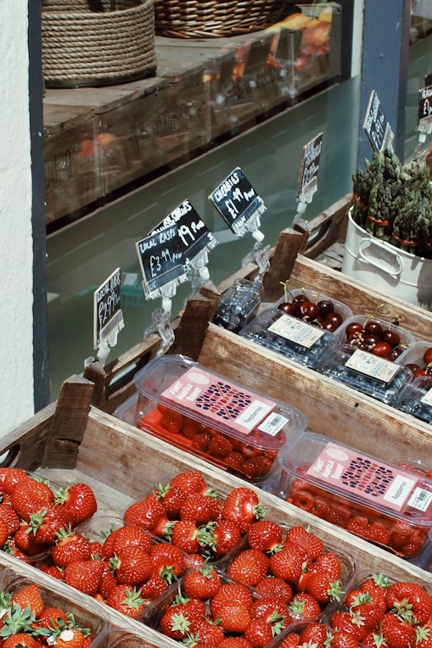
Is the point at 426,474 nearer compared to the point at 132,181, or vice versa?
the point at 426,474

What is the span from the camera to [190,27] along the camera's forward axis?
3850mm

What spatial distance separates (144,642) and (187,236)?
1.11 m

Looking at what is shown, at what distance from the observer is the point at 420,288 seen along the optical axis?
11.4ft

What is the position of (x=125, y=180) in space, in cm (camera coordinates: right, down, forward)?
(-28, -45, 363)

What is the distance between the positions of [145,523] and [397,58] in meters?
2.63

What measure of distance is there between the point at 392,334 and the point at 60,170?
103 cm

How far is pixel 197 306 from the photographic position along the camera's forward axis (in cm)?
299

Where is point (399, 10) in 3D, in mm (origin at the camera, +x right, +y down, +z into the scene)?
(686, -1173, 4388)

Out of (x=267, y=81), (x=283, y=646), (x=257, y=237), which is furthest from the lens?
(x=267, y=81)

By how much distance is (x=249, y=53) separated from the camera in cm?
410

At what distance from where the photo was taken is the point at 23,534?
2.32m

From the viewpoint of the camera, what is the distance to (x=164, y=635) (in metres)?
2.15

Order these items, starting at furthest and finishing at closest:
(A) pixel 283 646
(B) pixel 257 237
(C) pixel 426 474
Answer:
(B) pixel 257 237, (C) pixel 426 474, (A) pixel 283 646

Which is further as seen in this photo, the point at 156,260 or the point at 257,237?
the point at 257,237

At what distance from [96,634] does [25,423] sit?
633mm

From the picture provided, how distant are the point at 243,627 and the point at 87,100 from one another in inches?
68.6

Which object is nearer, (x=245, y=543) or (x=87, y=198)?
(x=245, y=543)

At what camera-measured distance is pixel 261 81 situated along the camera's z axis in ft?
13.8

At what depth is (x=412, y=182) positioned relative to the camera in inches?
134

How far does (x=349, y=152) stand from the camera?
15.9ft

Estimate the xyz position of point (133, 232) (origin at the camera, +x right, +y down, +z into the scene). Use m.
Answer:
(-0.26, -0.29, 3.73)

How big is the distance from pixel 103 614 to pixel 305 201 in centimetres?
171
